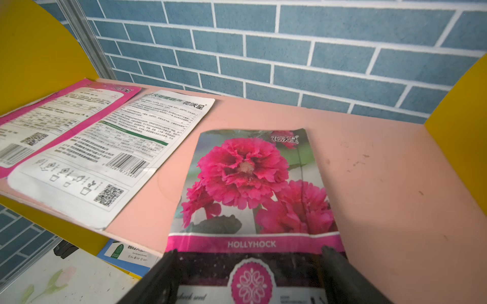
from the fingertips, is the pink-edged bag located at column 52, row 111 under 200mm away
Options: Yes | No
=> No
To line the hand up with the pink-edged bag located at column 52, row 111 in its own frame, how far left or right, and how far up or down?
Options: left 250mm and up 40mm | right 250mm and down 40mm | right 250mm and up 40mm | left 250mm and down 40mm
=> left 250mm and up 40mm
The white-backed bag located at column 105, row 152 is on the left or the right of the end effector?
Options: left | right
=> left
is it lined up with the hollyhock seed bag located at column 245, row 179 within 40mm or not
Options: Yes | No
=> Yes
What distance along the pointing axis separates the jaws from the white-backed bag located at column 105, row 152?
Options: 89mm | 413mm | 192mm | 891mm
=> 89mm
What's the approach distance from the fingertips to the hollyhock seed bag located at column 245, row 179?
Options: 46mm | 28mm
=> 46mm
